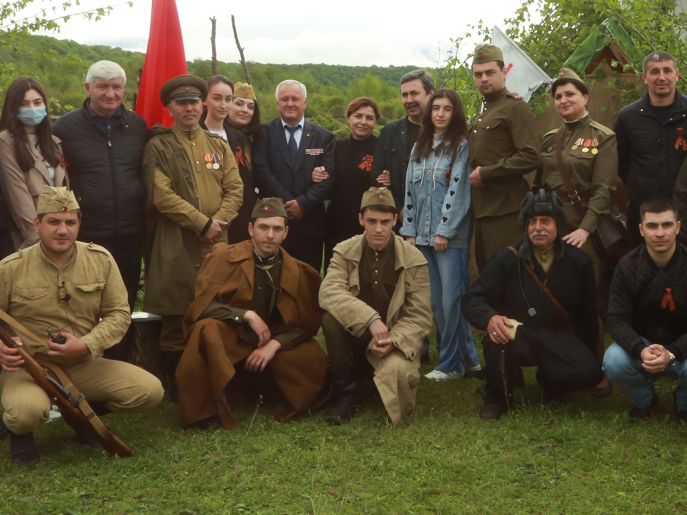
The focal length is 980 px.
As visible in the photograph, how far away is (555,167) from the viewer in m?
5.89

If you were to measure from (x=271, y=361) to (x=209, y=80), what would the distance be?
1869mm

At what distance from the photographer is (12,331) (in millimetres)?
4979

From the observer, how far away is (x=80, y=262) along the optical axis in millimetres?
5205

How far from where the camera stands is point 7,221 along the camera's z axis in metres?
5.44

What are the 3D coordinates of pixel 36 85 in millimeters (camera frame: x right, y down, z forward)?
(-1652, -947, 5535)

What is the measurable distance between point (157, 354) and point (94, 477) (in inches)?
62.5

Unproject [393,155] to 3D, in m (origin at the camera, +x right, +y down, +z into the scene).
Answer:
(0.34, -0.68, 6.52)

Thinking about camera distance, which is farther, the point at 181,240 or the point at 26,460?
the point at 181,240

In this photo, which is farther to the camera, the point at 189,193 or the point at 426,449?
the point at 189,193

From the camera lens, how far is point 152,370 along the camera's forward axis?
6.30m

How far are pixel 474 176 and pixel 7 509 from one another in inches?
120

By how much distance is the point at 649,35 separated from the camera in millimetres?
7952

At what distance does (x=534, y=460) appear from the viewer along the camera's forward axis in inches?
182

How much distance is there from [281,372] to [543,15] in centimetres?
520

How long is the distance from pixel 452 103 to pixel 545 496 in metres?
2.61

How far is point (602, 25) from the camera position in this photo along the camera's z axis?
8.73 m

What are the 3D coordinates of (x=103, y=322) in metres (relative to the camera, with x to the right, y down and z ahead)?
(-1.20, 0.32, 5.21)

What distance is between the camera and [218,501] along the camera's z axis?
4362mm

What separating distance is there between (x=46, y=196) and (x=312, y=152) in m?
2.04
